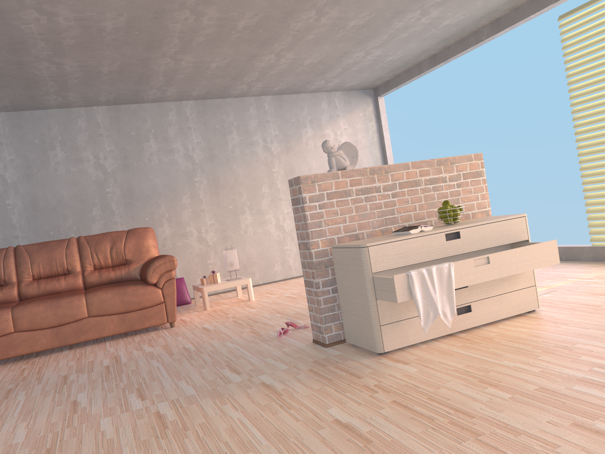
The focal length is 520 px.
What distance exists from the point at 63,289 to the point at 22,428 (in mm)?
2531

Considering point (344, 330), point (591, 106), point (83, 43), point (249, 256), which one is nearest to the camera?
point (344, 330)

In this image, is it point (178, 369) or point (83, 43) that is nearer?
point (178, 369)

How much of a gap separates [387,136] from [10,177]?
485 cm

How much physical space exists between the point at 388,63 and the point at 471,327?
4165 mm

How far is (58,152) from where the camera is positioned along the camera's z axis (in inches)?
237

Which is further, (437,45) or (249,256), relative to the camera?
(249,256)

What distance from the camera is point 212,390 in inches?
106

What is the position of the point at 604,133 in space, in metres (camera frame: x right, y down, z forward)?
(2.57, -0.79, 4.46)

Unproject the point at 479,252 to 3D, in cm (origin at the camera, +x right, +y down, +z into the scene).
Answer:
(110, 16, 326)

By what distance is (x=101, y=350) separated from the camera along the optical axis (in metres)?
4.19

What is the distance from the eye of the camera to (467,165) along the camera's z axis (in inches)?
144

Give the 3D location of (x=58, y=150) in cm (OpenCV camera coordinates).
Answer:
(-280, -88, 601)

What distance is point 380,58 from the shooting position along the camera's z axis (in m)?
6.07

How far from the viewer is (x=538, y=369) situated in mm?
2261

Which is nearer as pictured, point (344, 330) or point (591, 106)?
point (344, 330)

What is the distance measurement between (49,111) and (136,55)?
75.8 inches

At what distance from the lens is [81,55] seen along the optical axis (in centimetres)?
450

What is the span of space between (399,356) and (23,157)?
5.01 m

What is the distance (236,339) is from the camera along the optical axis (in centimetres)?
382

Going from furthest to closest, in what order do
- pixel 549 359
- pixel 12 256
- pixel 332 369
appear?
pixel 12 256, pixel 332 369, pixel 549 359

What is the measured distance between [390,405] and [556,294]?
6.89 feet

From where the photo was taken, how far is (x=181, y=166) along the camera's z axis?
6532 mm
